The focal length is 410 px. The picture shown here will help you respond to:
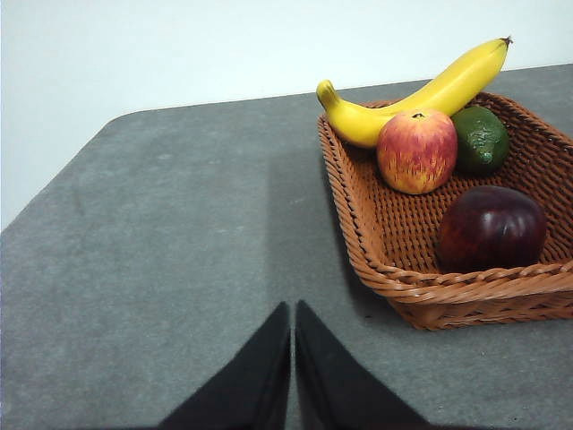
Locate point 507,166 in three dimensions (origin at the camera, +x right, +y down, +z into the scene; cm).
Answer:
(19.7, -4.6, 37.7)

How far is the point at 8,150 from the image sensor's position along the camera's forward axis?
2.356ft

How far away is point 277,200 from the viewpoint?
1.338ft

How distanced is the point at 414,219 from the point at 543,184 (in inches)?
4.15

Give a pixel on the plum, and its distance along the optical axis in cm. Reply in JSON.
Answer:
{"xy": [491, 227], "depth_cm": 24.5}

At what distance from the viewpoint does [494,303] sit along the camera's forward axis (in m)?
0.23

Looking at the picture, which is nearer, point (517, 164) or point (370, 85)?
point (517, 164)

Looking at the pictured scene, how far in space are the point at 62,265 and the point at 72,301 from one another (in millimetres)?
54

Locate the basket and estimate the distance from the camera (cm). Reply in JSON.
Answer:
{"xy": [358, 224], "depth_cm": 25.3}

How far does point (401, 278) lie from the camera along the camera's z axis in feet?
0.69

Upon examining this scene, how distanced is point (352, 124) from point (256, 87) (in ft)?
1.16

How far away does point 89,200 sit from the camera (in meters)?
0.44

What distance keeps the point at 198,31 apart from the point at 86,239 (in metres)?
0.41

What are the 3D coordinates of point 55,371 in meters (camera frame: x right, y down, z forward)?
(-0.150, 0.098, 0.257)

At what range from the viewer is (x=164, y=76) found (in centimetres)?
67.1

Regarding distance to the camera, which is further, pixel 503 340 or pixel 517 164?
pixel 517 164

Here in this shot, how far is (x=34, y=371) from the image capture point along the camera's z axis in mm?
257

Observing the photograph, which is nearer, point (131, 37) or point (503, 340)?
point (503, 340)

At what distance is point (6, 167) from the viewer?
0.73 m
